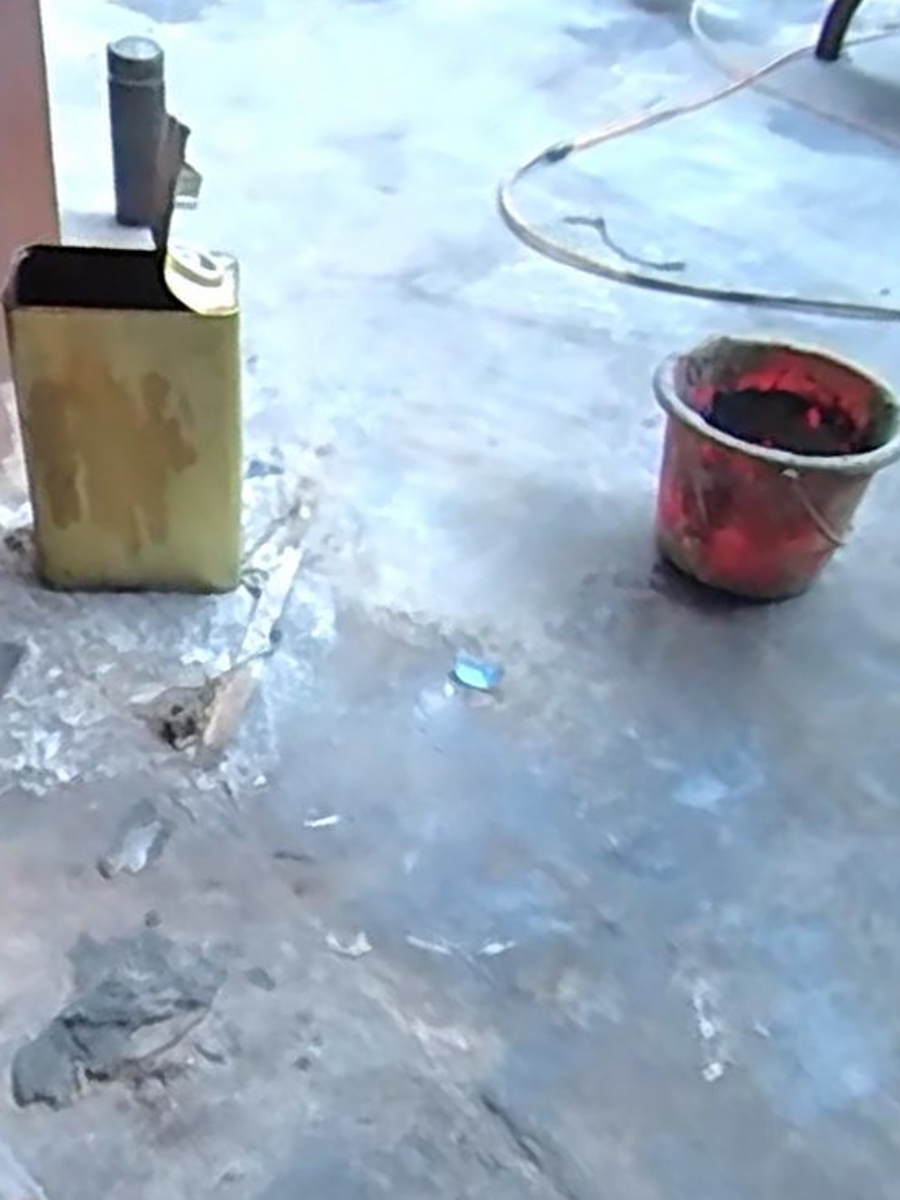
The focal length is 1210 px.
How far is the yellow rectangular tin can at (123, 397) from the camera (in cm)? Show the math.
Endpoints: (123, 247), (123, 589)
True size ≈ 27.1 cm
Size in the image = 589 − 247 = 342 px
Distance from the camera = focal length × true size ÷ size in the image = 1210 × 27.1 ÷ 342 = 95.9 cm
